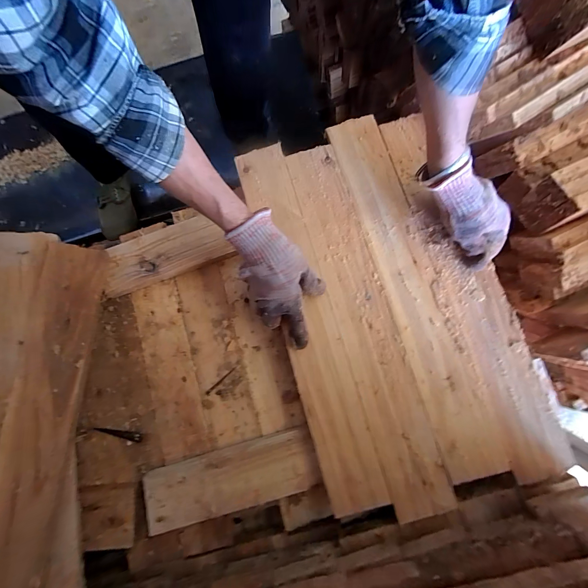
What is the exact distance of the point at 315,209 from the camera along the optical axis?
41.3 cm

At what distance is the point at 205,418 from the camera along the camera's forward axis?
417 millimetres

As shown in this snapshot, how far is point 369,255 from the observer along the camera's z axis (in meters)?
0.397

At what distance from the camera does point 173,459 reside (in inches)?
16.33

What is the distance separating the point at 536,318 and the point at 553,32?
0.404 meters

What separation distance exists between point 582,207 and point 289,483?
0.497m

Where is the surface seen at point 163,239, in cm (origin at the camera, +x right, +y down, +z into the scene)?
(-20.0, -8.3, 44.4)

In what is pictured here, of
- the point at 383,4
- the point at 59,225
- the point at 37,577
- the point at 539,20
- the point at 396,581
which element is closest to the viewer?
the point at 396,581

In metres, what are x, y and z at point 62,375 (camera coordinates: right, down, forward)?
(-0.307, 0.108, 0.383)

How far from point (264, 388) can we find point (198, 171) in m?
0.294

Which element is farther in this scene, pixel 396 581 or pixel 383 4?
pixel 383 4

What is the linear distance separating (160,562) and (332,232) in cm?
51.1

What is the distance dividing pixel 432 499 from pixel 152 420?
38.4cm

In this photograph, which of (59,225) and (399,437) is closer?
(399,437)

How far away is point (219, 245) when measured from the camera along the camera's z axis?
0.432 metres

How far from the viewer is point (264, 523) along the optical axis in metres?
0.443

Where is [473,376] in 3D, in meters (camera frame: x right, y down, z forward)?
(0.223, 0.102, 0.358)

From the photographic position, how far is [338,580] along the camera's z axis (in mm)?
295

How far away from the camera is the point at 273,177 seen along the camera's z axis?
1.397 feet

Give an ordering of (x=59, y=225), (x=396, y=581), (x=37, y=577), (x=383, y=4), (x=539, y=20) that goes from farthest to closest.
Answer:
1. (x=59, y=225)
2. (x=383, y=4)
3. (x=539, y=20)
4. (x=37, y=577)
5. (x=396, y=581)

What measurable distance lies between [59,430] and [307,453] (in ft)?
1.047

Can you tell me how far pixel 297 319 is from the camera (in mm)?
365
